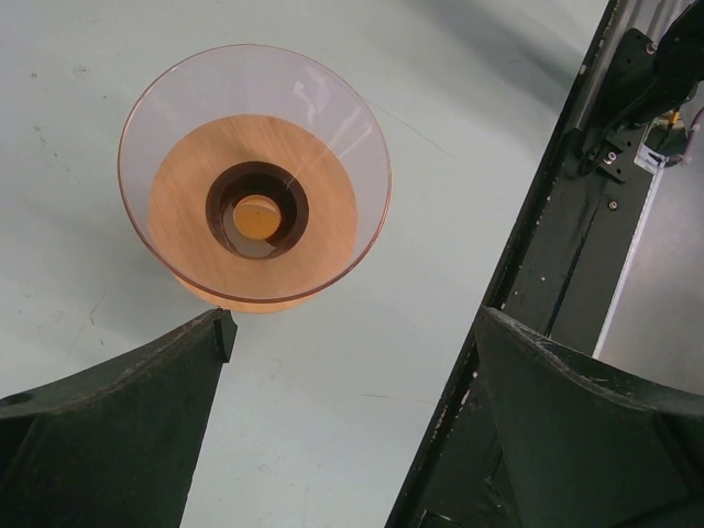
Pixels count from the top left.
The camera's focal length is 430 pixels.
Relative to the hand, does the dripper at x=257, y=188 fall on the left or right? Reply in plain English. Left!
How far ahead of your fingertips is the dripper at x=257, y=188, counting only the way the gripper faces? Reply in plain English. Around 12.6 centimetres to go.
